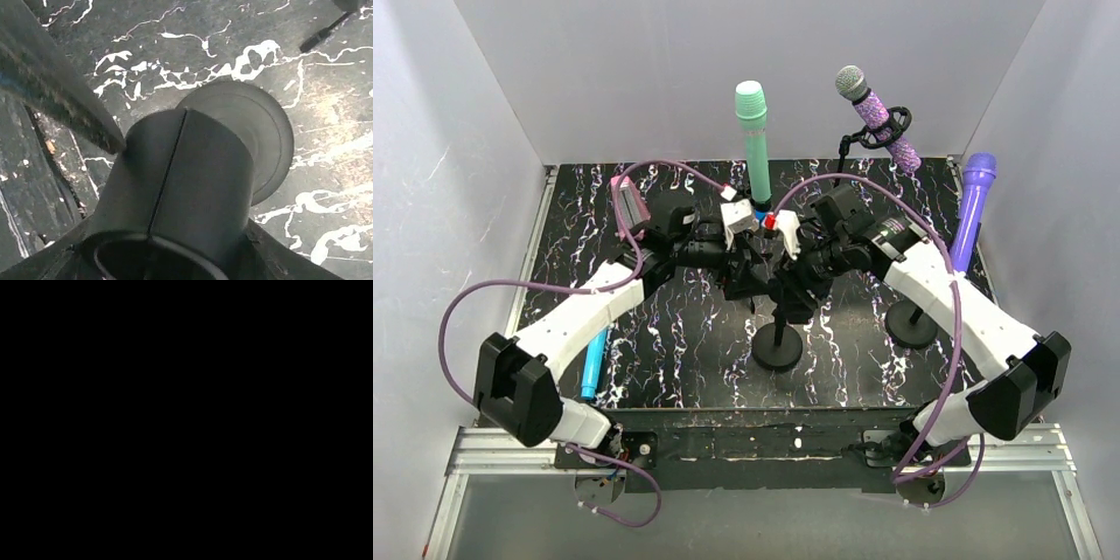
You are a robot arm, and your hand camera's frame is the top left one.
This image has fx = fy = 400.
(1) Give me the range from the camera to the spot at (318, 90). (Unit: inches) Round it.
Solution: Close to 13 inches.
(2) What is the depth value of the spot at (22, 232)? (Unit: inches) Round it.
Solution: Around 16 inches.
(3) Which is the closer of the two, the clip at (181, 177) or the spot at (66, 177)?
Solution: It looks like the clip at (181, 177) is nearer.
(4) Estimate depth: the spot at (264, 196). (Unit: inches) Round it.
Solution: Around 14 inches.
(5) The spot at (60, 253) or the spot at (350, 208): which one is nearer the camera?
Solution: The spot at (60, 253), it seems.
(6) What's the straight distance from the spot at (350, 208) over to the clip at (181, 177)? (Unit: inches) Round it.
Solution: roughly 11 inches
(7) In the actual world, the spot at (22, 232) is how far from the spot at (60, 253)? (Unit: inches) Round it.
Solution: The distance is about 13 inches.
